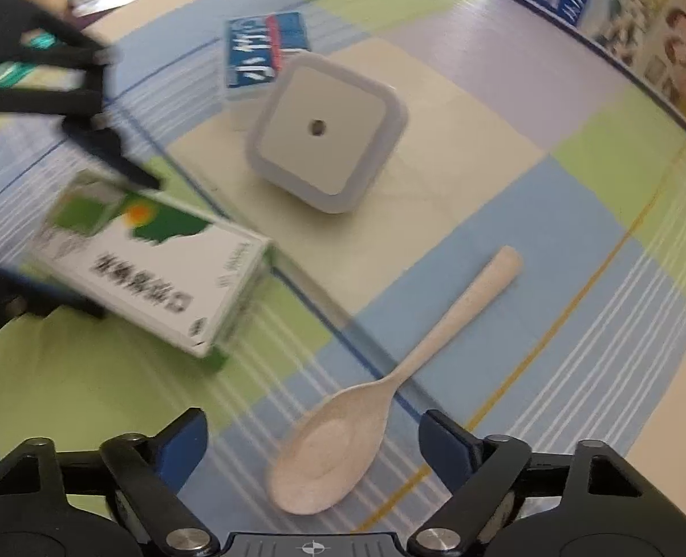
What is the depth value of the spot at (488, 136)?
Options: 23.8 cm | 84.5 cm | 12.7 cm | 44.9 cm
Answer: 23.8 cm
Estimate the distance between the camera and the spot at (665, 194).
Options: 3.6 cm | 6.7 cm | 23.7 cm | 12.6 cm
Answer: 23.7 cm
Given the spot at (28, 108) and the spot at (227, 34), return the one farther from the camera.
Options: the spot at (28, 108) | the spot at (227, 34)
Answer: the spot at (227, 34)
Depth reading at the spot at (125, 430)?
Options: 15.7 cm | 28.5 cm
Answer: 15.7 cm
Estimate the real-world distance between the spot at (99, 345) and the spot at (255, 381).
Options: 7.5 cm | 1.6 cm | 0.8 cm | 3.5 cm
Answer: 7.5 cm
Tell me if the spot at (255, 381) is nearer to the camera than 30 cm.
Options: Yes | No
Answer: Yes
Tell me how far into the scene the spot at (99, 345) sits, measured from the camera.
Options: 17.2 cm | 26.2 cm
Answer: 17.2 cm
